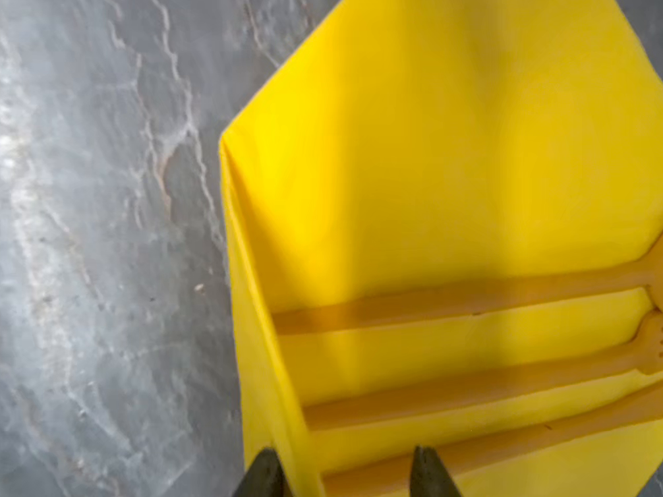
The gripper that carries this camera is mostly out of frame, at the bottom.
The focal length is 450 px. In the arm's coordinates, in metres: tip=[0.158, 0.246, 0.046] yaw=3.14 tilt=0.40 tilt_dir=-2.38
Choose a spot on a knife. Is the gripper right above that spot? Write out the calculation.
Knife: at (561, 429)
Going straight down, the gripper lands at: (304, 390)
Error right in the image ≈ 0.090 m
Error up in the image ≈ -0.028 m
Image right, in the arm's axes = (cos(yaw), sin(yaw)) = (cos(3.14), sin(3.14)) = (-1.000, 0.002)
Image up, in the arm's axes = (-sin(yaw), cos(yaw)) = (-0.002, -1.000)
Move = error right · image right + error up · image up = 0.090 · (-1.000, 0.002) + (-0.028) · (-0.002, -1.000) = (-0.090, 0.028) m
Goal = tip + move = (0.158, 0.246) + (-0.090, 0.028) = (0.068, 0.274) m
Distance to move = √((-0.090)² + 0.028²) = 0.094 m
Lined up (within 0.02 m)? 0.094 ≥ 0.02, so no
